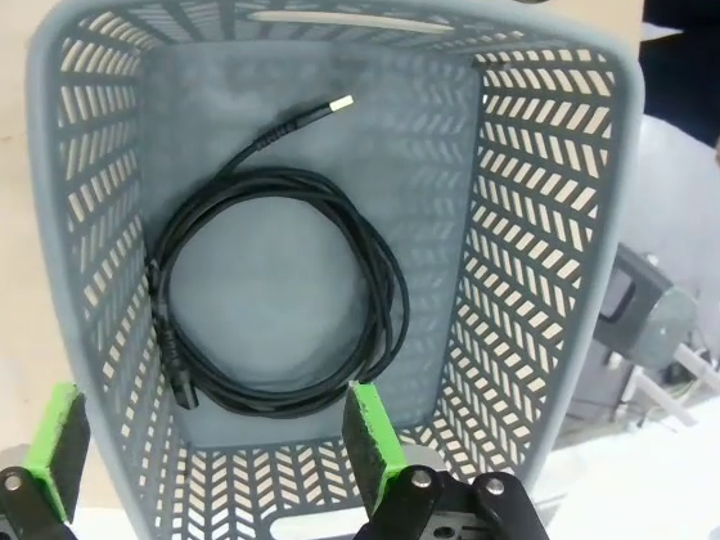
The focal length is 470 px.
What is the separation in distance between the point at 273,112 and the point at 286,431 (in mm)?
224

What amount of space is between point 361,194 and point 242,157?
73mm

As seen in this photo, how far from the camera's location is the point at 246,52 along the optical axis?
0.749ft

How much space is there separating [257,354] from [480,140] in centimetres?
19.8

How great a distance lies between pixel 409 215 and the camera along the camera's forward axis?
0.932ft

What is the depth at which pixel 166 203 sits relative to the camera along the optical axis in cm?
24.9

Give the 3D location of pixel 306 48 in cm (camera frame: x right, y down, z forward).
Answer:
(-2.9, -12.0, 23.4)

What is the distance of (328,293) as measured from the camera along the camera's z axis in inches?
11.68

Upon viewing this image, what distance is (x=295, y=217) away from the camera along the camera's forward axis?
274 millimetres

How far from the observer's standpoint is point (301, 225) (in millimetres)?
277

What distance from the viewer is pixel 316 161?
0.262 metres

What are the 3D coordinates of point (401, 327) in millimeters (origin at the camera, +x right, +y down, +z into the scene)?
(28, 38, 308)

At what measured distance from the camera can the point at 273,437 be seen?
1.089 ft

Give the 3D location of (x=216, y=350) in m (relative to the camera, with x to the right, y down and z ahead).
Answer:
(-0.094, 0.053, 0.297)

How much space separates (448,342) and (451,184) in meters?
0.113

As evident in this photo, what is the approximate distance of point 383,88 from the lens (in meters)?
0.251

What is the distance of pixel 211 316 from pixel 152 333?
41 mm

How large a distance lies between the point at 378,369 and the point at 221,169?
6.42 inches
